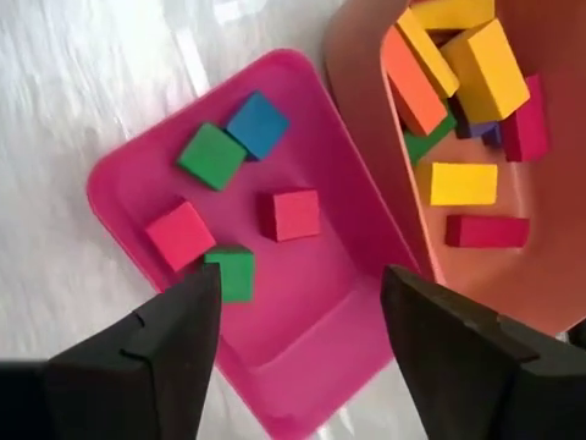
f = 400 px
**Question:** depth of the spot at (x=176, y=170)
A) 2422 millimeters
B) 1128 millimeters
C) 525 millimeters
D) 245 millimeters
**Answer:** D

**Question:** Give me the depth of the pink tray at (x=116, y=183).
A) 230 millimeters
B) 130 millimeters
**Answer:** A

**Question:** camera to the spot at (x=267, y=110) distance pls
A) 145 millimeters
B) 235 millimeters
C) 617 millimeters
D) 381 millimeters
**Answer:** B

